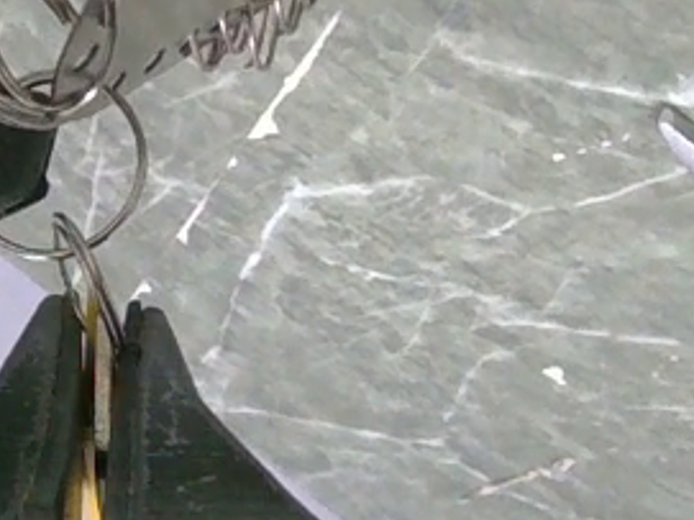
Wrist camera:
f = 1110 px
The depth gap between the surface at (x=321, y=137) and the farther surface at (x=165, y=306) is 6.8 inches.
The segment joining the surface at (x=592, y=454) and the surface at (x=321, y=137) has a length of 8.4 inches.
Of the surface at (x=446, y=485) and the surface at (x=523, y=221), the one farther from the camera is the surface at (x=446, y=485).
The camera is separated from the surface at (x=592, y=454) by 22.7 inches.
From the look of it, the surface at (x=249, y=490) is 3.3 inches from the camera.
